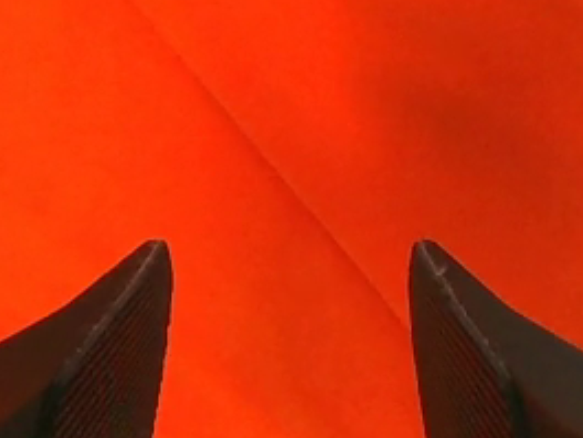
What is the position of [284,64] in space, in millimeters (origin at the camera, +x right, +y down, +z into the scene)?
(-2, -41, 226)

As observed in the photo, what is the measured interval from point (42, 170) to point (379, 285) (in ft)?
0.33

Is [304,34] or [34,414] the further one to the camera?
[304,34]

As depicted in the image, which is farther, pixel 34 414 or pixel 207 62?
pixel 207 62

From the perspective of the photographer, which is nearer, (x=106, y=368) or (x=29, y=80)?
(x=106, y=368)

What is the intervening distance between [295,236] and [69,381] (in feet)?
0.51

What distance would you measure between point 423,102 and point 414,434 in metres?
0.09

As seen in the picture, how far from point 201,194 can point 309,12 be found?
59 millimetres

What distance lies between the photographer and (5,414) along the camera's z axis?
0.08m

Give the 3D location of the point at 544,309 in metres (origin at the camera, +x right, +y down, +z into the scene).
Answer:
(0.068, 0.024, 0.233)

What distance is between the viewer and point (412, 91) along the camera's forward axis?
22.2cm

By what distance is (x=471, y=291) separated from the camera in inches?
4.61

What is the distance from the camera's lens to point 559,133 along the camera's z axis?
219mm

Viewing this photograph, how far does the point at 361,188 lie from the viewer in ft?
0.76

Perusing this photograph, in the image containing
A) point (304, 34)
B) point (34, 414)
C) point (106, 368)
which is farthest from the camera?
point (304, 34)

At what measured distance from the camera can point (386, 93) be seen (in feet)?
0.73

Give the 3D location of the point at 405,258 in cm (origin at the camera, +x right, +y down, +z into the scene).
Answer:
(3.1, 1.0, 23.6)

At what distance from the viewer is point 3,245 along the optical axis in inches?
10.14

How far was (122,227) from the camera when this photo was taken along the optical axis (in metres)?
0.25

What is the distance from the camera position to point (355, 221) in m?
0.23

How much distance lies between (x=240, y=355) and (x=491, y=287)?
0.242ft

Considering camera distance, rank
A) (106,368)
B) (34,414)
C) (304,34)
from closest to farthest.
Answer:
(34,414), (106,368), (304,34)
